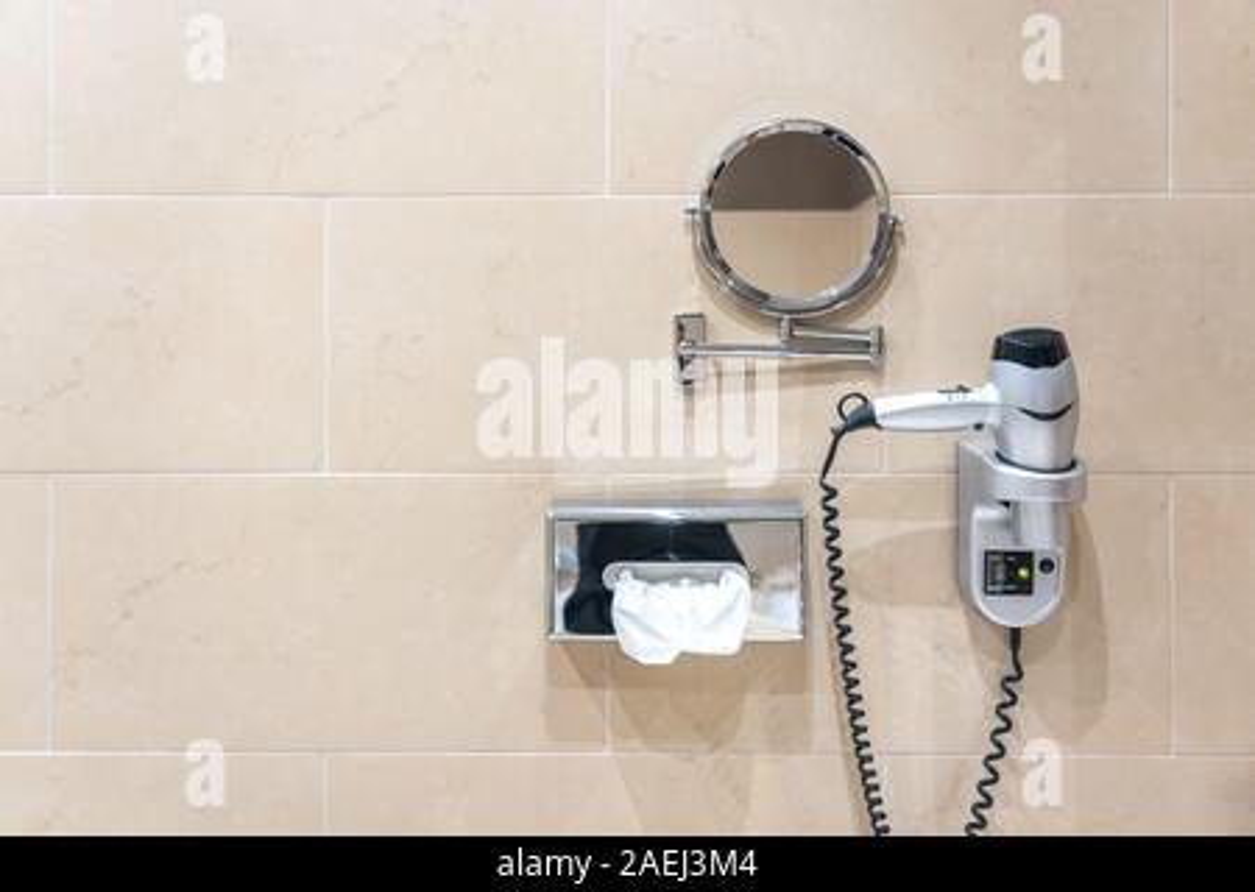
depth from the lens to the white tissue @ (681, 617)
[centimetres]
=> ~139.0 centimetres
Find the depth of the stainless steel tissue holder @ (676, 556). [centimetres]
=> ~142.4 centimetres
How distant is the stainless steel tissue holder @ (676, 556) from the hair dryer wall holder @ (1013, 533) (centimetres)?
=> ~34.4 centimetres
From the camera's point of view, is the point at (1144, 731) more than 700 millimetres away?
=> yes
